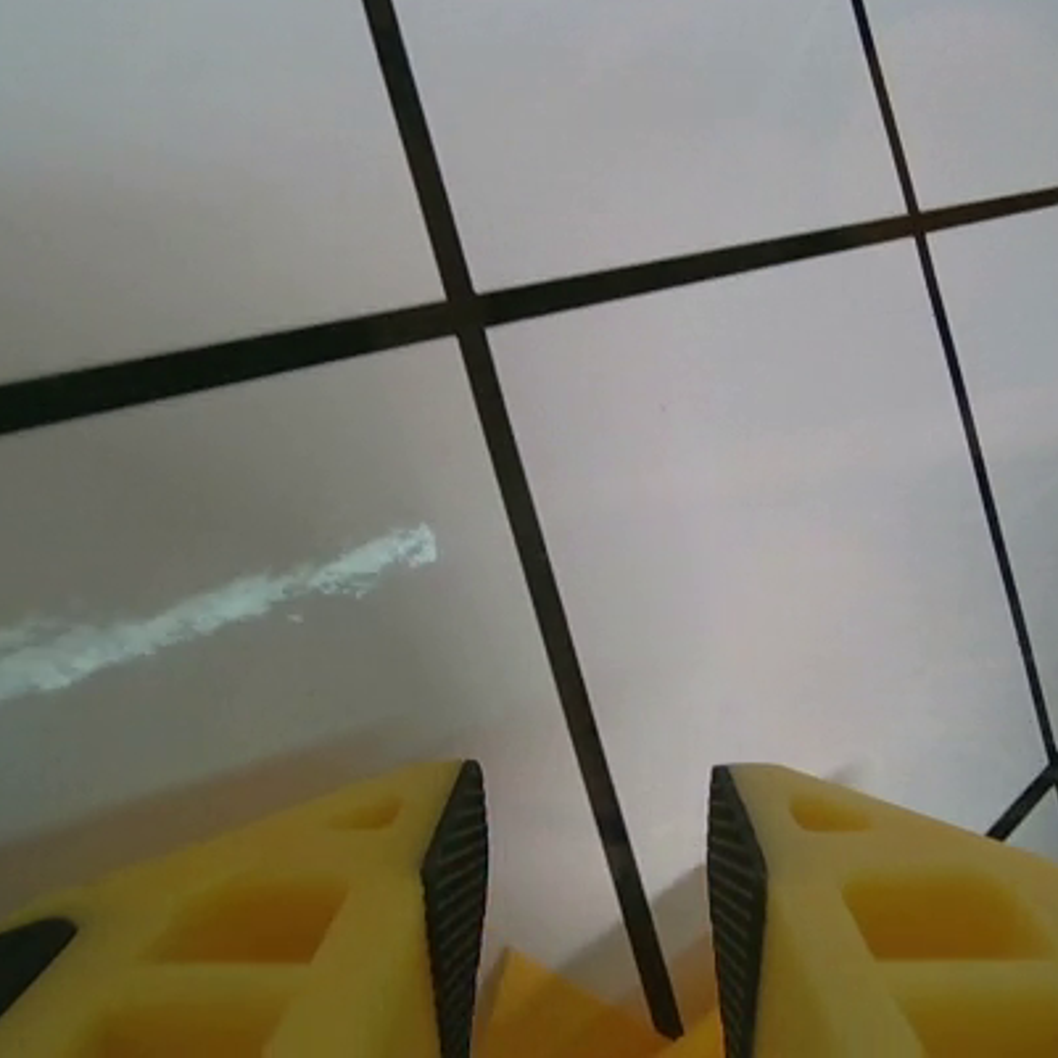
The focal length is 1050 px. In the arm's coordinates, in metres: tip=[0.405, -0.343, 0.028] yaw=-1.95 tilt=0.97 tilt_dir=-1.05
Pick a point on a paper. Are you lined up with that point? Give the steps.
Paper: at (536, 1011)
Where the gripper would land if it went straight down: (482, 796)
Offset right in the picture ≈ 0.008 m
Offset up in the picture ≈ -0.022 m
Picture right, in the arm's axes = (cos(yaw), sin(yaw)) = (cos(-1.95), sin(-1.95)) = (-0.370, -0.929)
Picture up, in the arm's axes = (-sin(yaw), cos(yaw)) = (0.929, -0.370)
Move = offset right × picture right + offset up × picture up = 0.008 × (-0.370, -0.929) + (-0.022) × (0.929, -0.370) = (-0.023, 0.001) m
Target = tip + move = (0.405, -0.343) + (-0.023, 0.001) = (0.382, -0.342) m
Length of the move = √((-0.023)² + 0.001²) = 0.023 m
Lined up (within 0.02 m)? 0.023 ≥ 0.02, so no
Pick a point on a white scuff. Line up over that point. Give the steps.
White scuff: at (141, 637)
Where the gripper would land if it went straight down: (482, 796)
Offset right in the picture ≈ -0.036 m
Offset up in the picture ≈ 0.015 m
Picture right, in the arm's axes = (cos(yaw), sin(yaw)) = (cos(-1.95), sin(-1.95)) = (-0.370, -0.929)
Picture up, in the arm's axes = (-sin(yaw), cos(yaw)) = (0.929, -0.370)
Move = offset right × picture right + offset up × picture up = -0.036 × (-0.370, -0.929) + 0.015 × (0.929, -0.370) = (0.027, 0.028) m
Target = tip + move = (0.405, -0.343) + (0.027, 0.028) = (0.432, -0.315) m
Length of the move = √(0.027² + 0.028²) = 0.039 m
Lined up already (within 0.02 m)? 0.039 ≥ 0.02, so no
